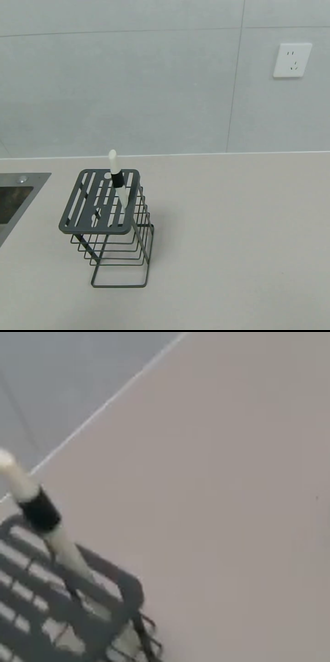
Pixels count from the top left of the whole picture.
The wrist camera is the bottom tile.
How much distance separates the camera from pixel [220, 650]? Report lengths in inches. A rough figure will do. ~20 inches
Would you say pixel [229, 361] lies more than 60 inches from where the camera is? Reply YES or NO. NO
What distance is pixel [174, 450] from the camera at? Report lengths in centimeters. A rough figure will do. ~77 centimeters
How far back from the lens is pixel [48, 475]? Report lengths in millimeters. ~793 millimeters
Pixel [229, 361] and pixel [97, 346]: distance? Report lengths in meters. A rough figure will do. ~0.26 meters
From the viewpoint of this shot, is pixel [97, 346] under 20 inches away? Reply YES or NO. NO
